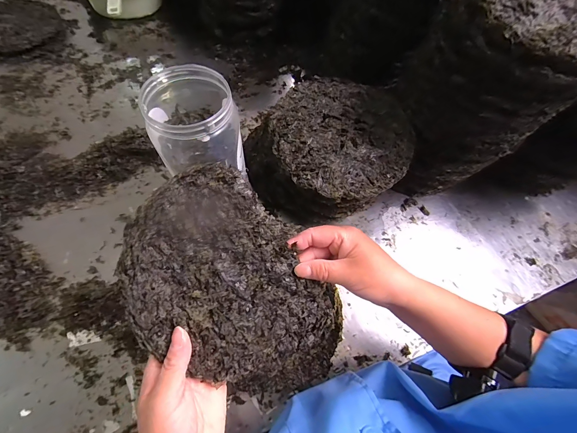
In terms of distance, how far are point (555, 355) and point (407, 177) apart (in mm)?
330

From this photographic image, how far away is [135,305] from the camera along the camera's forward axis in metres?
0.229

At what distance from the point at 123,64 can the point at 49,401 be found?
0.686 metres

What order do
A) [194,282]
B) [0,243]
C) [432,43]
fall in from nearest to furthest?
1. [194,282]
2. [432,43]
3. [0,243]

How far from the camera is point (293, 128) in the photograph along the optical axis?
1.381 feet

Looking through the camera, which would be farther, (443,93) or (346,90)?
(346,90)

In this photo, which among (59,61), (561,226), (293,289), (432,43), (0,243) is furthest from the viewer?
(59,61)

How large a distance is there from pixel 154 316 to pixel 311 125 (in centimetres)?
32.9

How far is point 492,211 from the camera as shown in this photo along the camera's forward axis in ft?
1.762

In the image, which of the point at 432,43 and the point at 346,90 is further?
the point at 346,90

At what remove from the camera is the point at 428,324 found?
272 mm

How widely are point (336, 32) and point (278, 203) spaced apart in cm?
35.7

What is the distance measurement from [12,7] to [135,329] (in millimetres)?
954

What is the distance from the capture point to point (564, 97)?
302mm

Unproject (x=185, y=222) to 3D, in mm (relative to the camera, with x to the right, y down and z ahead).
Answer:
(-93, 5, 247)

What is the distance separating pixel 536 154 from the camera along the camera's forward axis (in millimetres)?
481

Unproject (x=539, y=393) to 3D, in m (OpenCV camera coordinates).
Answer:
(0.189, 0.133, 0.205)

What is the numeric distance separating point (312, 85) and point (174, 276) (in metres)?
0.392

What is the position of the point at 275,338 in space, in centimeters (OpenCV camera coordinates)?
(-1.2, 11.8, 26.4)

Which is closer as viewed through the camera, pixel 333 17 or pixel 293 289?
pixel 293 289

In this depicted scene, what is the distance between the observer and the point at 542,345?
0.853ft

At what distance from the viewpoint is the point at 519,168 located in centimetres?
52.7

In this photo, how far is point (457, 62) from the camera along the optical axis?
32.0 centimetres
